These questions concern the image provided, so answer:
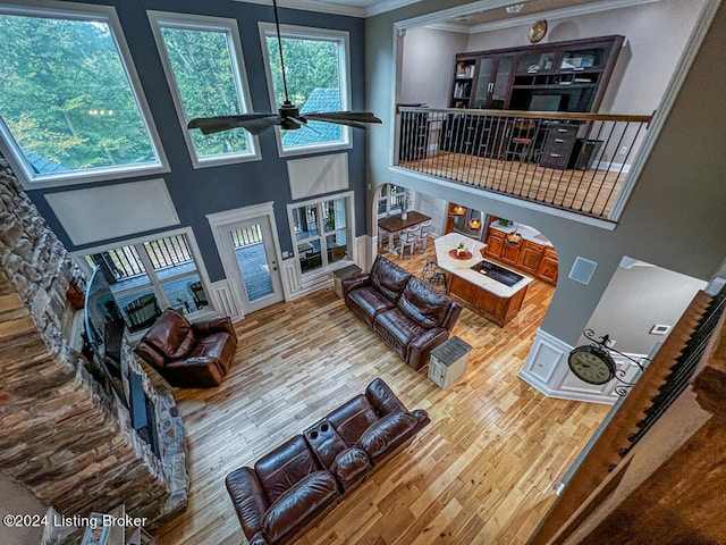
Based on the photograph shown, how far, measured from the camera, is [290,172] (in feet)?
17.3

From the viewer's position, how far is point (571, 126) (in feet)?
15.6

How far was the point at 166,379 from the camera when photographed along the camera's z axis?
439 centimetres

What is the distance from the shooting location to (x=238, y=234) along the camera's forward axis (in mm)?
5613

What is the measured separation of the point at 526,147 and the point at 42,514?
298 inches

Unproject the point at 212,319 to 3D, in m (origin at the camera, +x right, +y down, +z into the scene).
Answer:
(-2.59, 0.81, 5.11)

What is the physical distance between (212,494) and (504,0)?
635 centimetres

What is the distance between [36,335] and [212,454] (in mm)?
2522

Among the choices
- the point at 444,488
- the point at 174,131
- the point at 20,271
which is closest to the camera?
the point at 20,271

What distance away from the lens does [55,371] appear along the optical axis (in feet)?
6.95

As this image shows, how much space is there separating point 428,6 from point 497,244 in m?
5.38

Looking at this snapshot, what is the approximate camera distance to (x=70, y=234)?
385 cm

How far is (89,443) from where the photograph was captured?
2434 millimetres

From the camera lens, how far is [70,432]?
2.31m

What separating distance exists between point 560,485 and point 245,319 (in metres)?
5.37

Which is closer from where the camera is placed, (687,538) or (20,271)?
(687,538)

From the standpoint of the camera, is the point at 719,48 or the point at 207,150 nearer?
the point at 719,48

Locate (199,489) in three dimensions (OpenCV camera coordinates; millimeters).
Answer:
(-1858, 2463, 3361)

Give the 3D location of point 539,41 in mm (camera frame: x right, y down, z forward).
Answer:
(3233, -4231, 5434)

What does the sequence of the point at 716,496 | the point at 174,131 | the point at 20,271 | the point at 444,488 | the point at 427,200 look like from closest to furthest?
the point at 716,496
the point at 20,271
the point at 444,488
the point at 174,131
the point at 427,200

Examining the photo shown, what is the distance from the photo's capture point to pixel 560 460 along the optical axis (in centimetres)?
364

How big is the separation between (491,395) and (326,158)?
4875 mm

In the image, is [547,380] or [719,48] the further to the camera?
[547,380]
